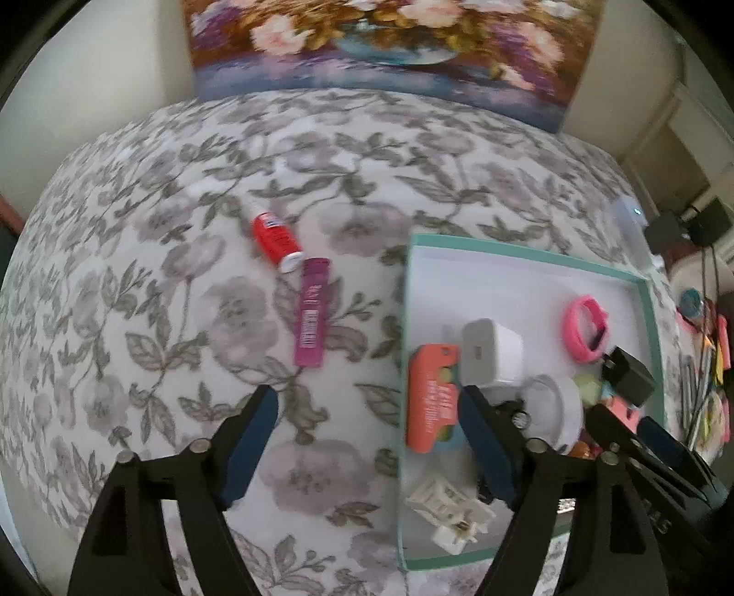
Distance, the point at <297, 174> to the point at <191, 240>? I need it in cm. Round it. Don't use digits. twelve centimetres
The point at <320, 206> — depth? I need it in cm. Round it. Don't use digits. twenty-three centimetres
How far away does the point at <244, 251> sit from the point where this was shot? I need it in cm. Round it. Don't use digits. twenty-two centimetres
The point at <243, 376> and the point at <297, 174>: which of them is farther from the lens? the point at <297, 174>
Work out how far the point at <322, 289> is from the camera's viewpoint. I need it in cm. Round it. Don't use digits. twenty centimetres
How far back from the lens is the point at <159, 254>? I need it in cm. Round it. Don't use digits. twenty-one centimetres
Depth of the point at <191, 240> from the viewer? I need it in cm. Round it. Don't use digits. twenty-two centimetres
